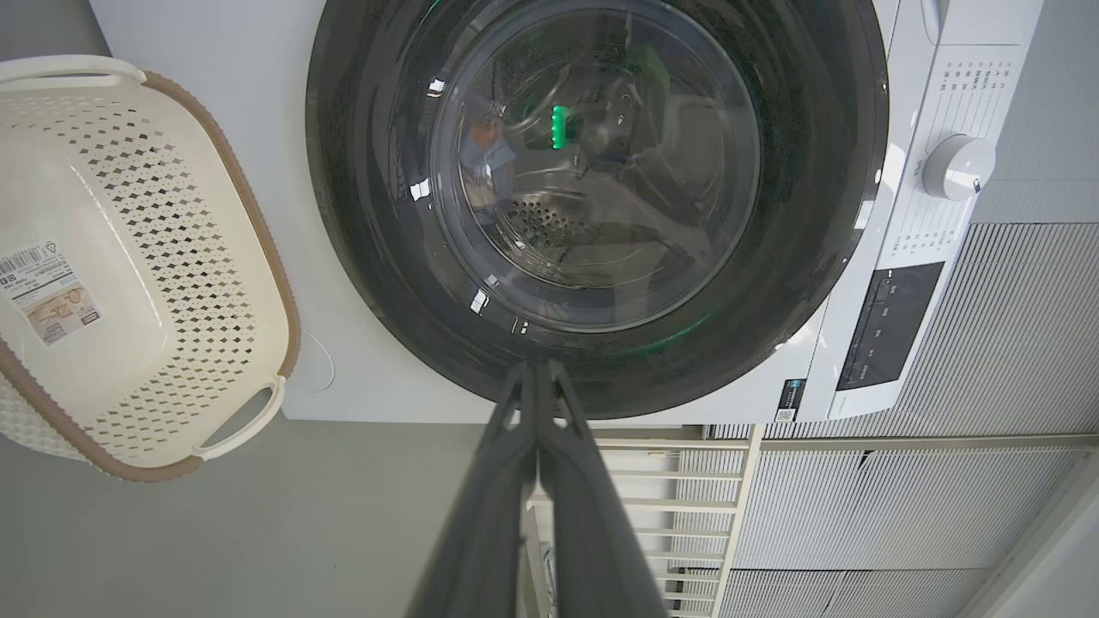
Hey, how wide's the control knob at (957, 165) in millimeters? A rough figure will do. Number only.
53
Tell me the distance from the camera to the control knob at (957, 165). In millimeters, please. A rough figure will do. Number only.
328
